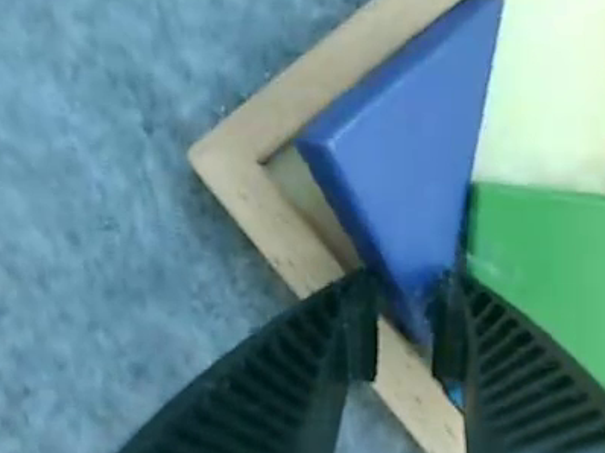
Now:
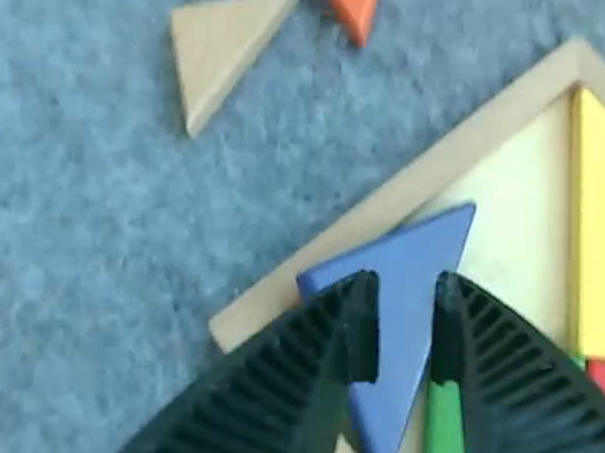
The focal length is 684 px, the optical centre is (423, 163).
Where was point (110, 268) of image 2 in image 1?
[57, 78]
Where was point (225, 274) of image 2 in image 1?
[206, 87]
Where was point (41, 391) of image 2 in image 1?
out of view
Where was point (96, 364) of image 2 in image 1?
[58, 197]
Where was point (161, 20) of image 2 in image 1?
out of view
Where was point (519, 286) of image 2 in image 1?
[586, 108]
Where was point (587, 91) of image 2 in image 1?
out of view
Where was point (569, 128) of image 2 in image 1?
out of view
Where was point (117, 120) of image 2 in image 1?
out of view
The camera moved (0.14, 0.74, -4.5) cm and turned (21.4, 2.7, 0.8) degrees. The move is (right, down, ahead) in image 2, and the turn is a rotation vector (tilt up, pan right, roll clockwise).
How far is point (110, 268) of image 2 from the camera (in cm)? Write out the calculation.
In image 1: (57, 78)
Lens distortion: small
With the camera's turn undone = (57, 78) rotated by (-21.4, -2.7, -0.8) degrees = (5, 345)
Disparity in x = 5 - 110 = -105 px
Pixels from centre = 5 - 423 = -418 px
Depth = (focal length · move right - pixels from centre · move ahead) / disparity = (684 · 0.14 - (-418) · (-4.5)) / (-105) = (95.76 - 1881) / (-105) = -1785.24 / (-105) = 17.0 cm
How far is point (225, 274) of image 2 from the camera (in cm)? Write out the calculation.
In image 1: (206, 87)
Lens distortion: small
With the camera's turn undone = (206, 87) rotated by (-21.4, -2.7, -0.8) degrees = (163, 351)
Disparity in y = 351 - 274 = 77 px
Pixels from centre = 351 - 163 = 188 px
Depth = (focal length · move down - pixels from centre · move ahead) / disparity = (684 · 0.74 - 188 · (-4.5)) / 77 = (506.16 - (-846)) / 77 = 1352.16 / 77 = 17.6 cm
